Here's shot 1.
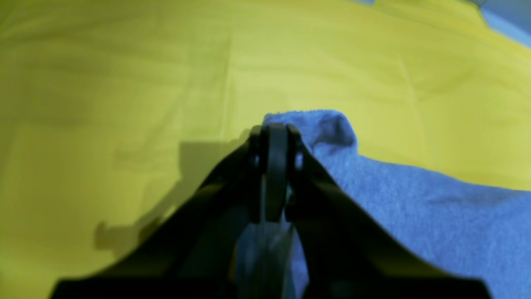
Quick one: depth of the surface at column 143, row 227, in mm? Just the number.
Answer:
163
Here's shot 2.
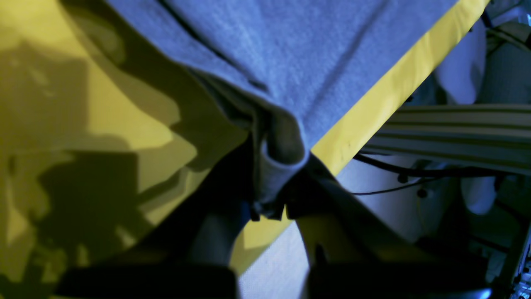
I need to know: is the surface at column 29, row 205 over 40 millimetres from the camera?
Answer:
yes
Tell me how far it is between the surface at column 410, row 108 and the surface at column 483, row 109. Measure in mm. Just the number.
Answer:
85
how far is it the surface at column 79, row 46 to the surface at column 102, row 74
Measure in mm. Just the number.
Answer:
13
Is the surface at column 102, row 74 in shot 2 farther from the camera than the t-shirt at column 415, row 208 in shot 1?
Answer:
no
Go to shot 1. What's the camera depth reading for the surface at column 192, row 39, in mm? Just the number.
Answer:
225
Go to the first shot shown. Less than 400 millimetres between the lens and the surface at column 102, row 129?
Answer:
yes
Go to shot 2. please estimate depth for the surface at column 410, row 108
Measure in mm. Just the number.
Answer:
344
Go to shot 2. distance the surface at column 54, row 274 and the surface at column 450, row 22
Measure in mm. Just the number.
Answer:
441
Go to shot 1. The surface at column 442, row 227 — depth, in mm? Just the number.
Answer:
183
